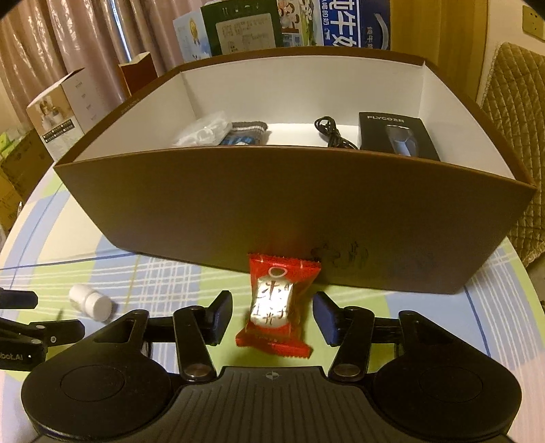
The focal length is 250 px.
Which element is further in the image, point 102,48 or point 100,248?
point 102,48

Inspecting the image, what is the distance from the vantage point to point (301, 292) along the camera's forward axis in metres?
0.168

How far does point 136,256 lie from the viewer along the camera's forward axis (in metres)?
0.238

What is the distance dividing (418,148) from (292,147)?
0.577 feet

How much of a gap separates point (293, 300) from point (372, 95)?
0.898 feet

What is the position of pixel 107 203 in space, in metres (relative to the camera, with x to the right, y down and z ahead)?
(-0.133, -0.026, 0.174)

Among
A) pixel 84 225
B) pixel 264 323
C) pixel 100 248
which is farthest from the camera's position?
pixel 84 225

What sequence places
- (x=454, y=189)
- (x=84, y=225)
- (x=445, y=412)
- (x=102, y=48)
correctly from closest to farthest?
1. (x=445, y=412)
2. (x=454, y=189)
3. (x=84, y=225)
4. (x=102, y=48)

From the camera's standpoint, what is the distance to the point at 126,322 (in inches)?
3.04

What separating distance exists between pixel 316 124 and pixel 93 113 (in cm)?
53.6

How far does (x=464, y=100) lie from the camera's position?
0.144 m

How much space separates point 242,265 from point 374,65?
0.277 metres

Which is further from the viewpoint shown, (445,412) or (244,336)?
(244,336)

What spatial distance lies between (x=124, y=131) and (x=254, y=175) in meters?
0.210

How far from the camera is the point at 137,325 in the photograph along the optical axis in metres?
0.075

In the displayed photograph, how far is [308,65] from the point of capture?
0.868ft

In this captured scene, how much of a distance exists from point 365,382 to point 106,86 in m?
1.630

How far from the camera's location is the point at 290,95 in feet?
1.000

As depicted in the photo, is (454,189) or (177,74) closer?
(454,189)

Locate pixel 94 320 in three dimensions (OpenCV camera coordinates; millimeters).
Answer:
(-162, 77, 182)

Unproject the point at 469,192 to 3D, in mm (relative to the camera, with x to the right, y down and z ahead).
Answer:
(91, -20, 90)

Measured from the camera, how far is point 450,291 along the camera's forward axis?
0.521 ft

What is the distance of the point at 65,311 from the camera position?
0.667ft
